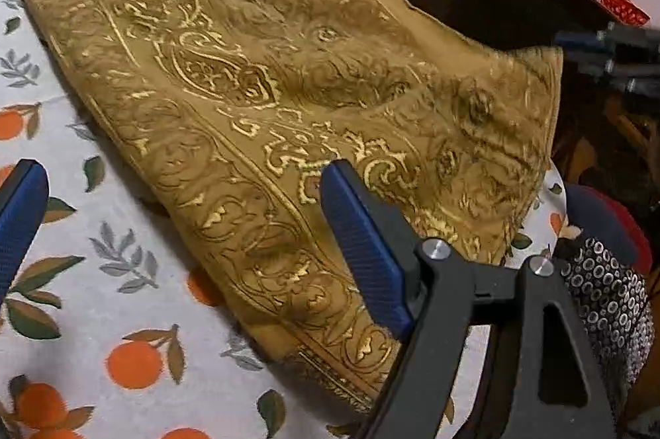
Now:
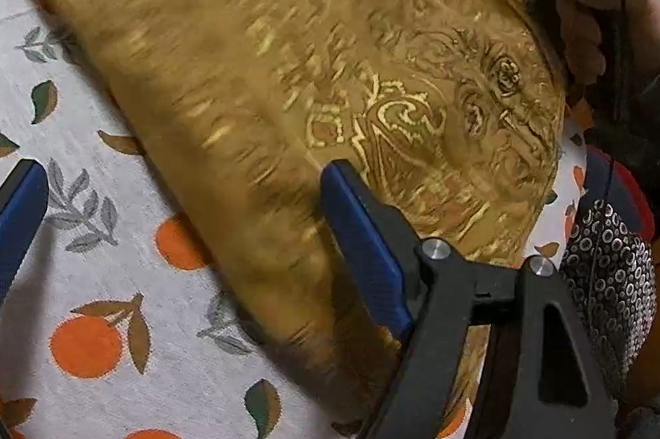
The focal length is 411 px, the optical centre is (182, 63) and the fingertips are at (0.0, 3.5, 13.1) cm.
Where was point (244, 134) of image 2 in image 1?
[239, 210]
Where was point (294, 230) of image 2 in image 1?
[280, 281]
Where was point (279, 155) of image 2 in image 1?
[267, 224]
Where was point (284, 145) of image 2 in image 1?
[273, 214]
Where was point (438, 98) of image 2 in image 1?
[413, 156]
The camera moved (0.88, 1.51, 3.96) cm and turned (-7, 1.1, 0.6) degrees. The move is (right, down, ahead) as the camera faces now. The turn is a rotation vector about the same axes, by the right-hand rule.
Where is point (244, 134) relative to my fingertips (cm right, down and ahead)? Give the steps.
Match in image 1: (239, 210)
Lens distortion: too large to triangulate
Depth ≈ 13.0 cm
Right of the camera = (x - centre x) × depth / focal length = (244 - 182) × 13.0 / 411 = 2.0 cm
Down from the camera = (y - centre y) × depth / focal length = (134 - 63) × 13.0 / 411 = 2.2 cm
Offset = (right, down, depth) - fingertips = (2.0, 2.2, 13.0) - (0.0, 3.5, 13.1) = (2.0, -1.3, -0.1) cm
Is that point where the fingertips would close? maybe
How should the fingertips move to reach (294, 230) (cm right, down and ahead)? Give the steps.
Match in image 1: (280, 281)
Lens distortion: too large to triangulate
Depth ≈ 11.1 cm
Right of the camera ≈ 3.3 cm
Down from the camera ≈ 4.9 cm
Offset = (right, down, depth) - fingertips = (3.3, 4.9, 11.1) - (0.0, 3.5, 13.1) = (3.3, 1.4, -2.0) cm
Is that point where the fingertips would close? maybe
